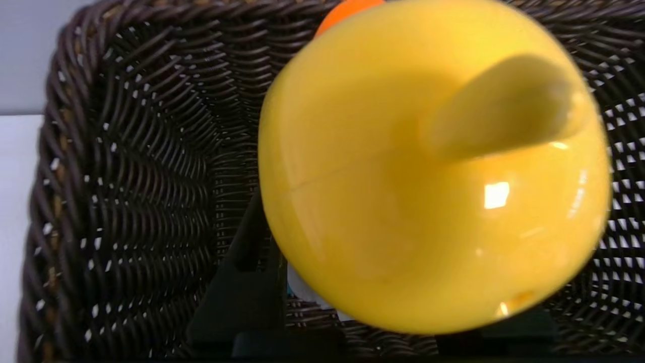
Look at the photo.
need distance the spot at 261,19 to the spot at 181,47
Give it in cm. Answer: approximately 4.0 cm
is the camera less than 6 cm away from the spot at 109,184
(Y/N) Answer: N
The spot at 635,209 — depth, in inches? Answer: approximately 7.3 in
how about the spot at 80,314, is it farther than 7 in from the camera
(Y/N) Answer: N
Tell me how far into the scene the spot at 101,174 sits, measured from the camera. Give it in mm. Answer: approximately 126 mm
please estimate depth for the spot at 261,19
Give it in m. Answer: approximately 0.144 m
